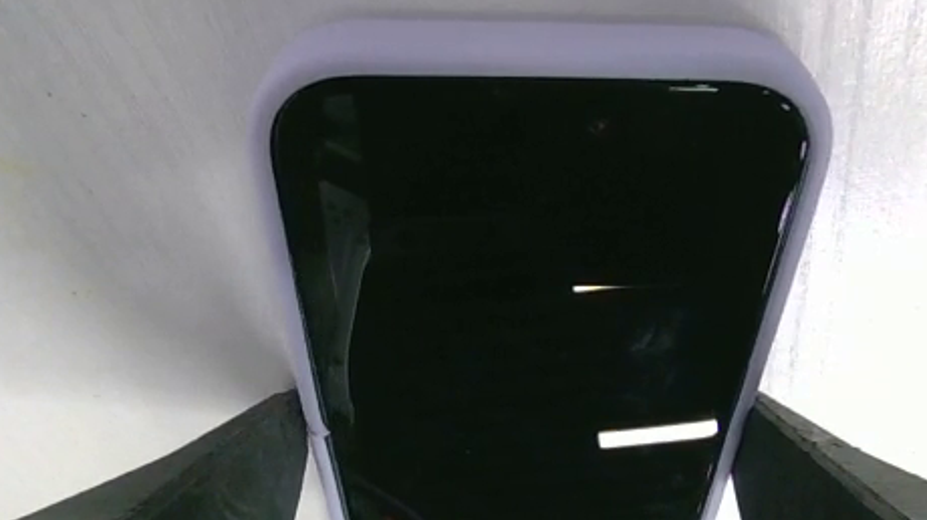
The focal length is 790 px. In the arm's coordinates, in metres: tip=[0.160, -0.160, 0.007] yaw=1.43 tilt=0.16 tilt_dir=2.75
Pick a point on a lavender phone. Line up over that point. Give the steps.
Lavender phone: pixel (541, 353)
Going straight down, the gripper lands at: (515, 405)
Gap right in the picture: about 0.004 m
Gap up in the picture: about 0.025 m
Picture right, in the arm's axes = (cos(yaw), sin(yaw)) = (cos(1.43), sin(1.43)) = (0.140, 0.990)
Picture up, in the arm's axes = (-sin(yaw), cos(yaw)) = (-0.990, 0.140)
Move = gap right * picture right + gap up * picture up = 0.004 * (0.140, 0.990) + 0.025 * (-0.990, 0.140) = (-0.024, 0.007) m
Goal = tip + move = (0.160, -0.160) + (-0.024, 0.007) = (0.136, -0.153) m
Distance to move = sqrt((-0.024)^2 + 0.007^2) = 0.025 m
Lined up to begin with (within 0.02 m)? 0.025 >= 0.02, so no
